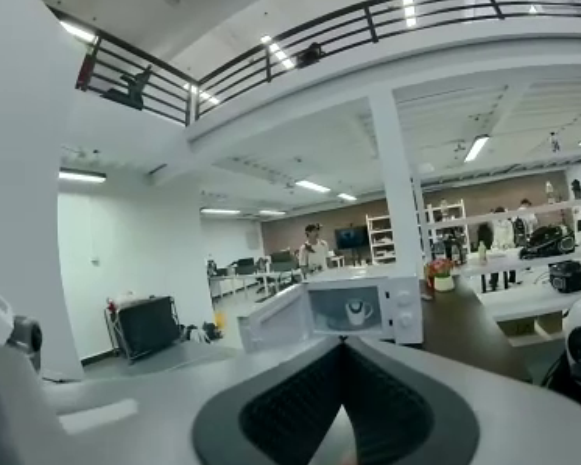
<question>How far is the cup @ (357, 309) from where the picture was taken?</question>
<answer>That's 0.81m.</answer>
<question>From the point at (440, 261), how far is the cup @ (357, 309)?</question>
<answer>They're about 0.66m apart.</answer>
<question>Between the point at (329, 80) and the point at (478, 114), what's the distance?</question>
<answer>About 2.14m.</answer>
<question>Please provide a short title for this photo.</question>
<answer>Gripper Facing an Open Appliance in a Workshop</answer>
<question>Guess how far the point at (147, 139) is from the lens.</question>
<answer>Roughly 2.50m from the viewpoint.</answer>
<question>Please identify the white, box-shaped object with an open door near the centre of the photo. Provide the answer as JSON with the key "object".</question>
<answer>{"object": "microwave oven"}</answer>
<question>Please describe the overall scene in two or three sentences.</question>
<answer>The photo shows a bright, white-walled indoor workspace with an upper level bordered by dark railings. In the foreground, dark gripper fingers extend over a pale surface towards an open white appliance containing a cup. People, shelves, desks and assorted equipment are visible in the background.</answer>
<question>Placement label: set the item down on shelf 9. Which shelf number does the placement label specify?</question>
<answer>The placement label specifies shelf 9.</answer>
